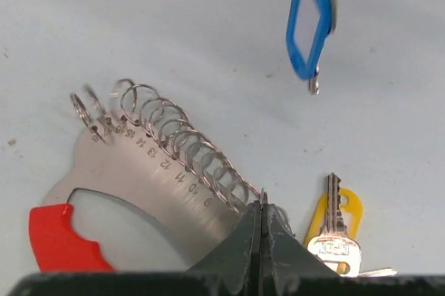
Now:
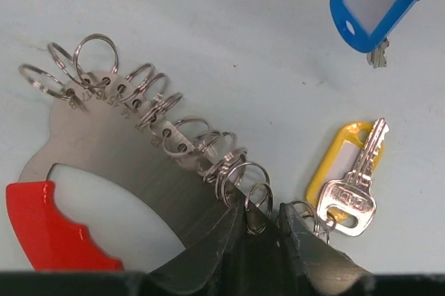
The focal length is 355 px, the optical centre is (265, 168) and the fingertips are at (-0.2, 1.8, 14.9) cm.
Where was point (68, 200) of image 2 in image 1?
[84, 221]
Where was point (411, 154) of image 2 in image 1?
[402, 212]
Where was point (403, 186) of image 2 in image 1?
[397, 241]
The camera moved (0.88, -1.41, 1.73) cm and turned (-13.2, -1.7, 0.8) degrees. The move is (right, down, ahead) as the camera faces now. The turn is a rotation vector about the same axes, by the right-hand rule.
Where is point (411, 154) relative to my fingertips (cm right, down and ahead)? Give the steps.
Match in image 1: (402, 212)
Lens distortion: small
Without the rotation = (402, 212) rotated by (13.2, 1.7, -0.8) degrees = (414, 128)
Shift in y = 128 - 154 = -26 px
Pixels from centre = 128 - 168 = -40 px
Depth = (focal length · move down - pixels from centre · move ahead) / shift = (355 · (-1.41) - (-40) · 1.73) / (-26) = (-500.55 - (-69.2)) / (-26) = -431.35 / (-26) = 16.6 cm
Right of the camera = (x - centre x) · depth / focal length = (411 - 265) · 16.6 / 355 = 6.8 cm
Down from the camera = (y - centre y) · depth / focal length = (154 - 168) · 16.6 / 355 = -0.7 cm
From the fingertips = (right, down, depth) - fingertips = (6.8, -0.7, 16.6) - (-0.2, 1.8, 14.9) = (7.0, -2.5, 1.7) cm
Between the fingers? no
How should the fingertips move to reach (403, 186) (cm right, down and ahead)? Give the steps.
Match in image 1: (397, 241)
Lens distortion: small
Without the rotation = (397, 241) rotated by (13.2, 1.7, -0.8) degrees = (407, 157)
Shift in y = 157 - 186 = -29 px
Pixels from centre = 157 - 168 = -11 px
Depth = (focal length · move down - pixels from centre · move ahead) / shift = (355 · (-1.41) - (-11) · 1.73) / (-29) = (-500.55 - (-19.03)) / (-29) = -481.52 / (-29) = 16.6 cm
Right of the camera = (x - centre x) · depth / focal length = (403 - 265) · 16.6 / 355 = 6.5 cm
Down from the camera = (y - centre y) · depth / focal length = (186 - 168) · 16.6 / 355 = 0.8 cm
From the fingertips = (right, down, depth) - fingertips = (6.5, 0.8, 16.6) - (-0.2, 1.8, 14.9) = (6.7, -1.0, 1.7) cm
Between the fingers? no
